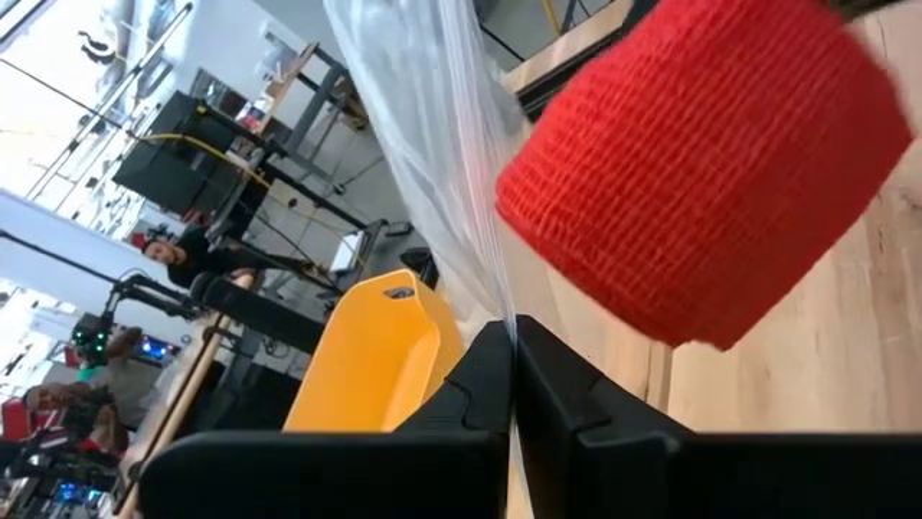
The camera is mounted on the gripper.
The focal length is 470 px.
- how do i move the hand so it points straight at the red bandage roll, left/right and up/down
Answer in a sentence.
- Correction is 1.0in to the right and 1.8in up.
